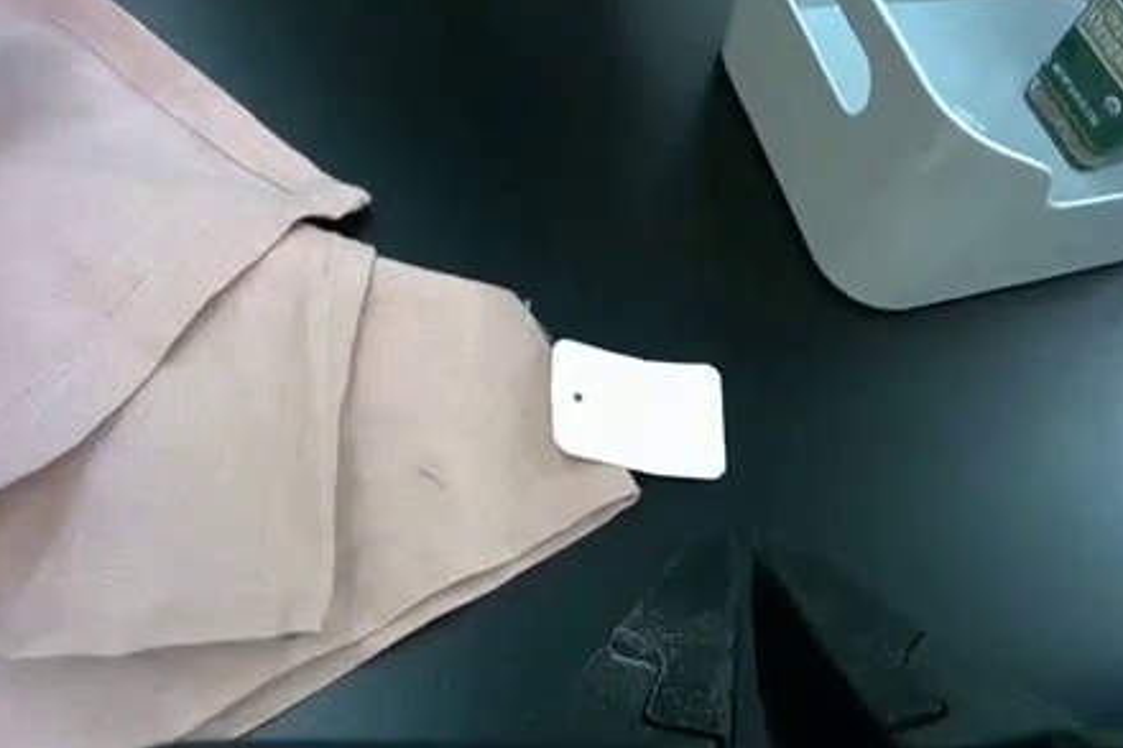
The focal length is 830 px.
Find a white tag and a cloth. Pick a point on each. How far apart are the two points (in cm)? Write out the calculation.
White tag: at (636, 407), depth ≈ 22.6 cm
Cloth: at (210, 445), depth ≈ 18.8 cm
Offset in the image plane ≈ 9.6 cm
Depth offset = 22.6 - 18.8 = 3.8 cm
Straight-line distance = √(offset in the image plane² + depth offset²) = √(9.6² + 3.8²) = 10.3 cm
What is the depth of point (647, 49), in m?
0.283
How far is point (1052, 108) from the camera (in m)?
0.302
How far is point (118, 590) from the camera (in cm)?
16.9
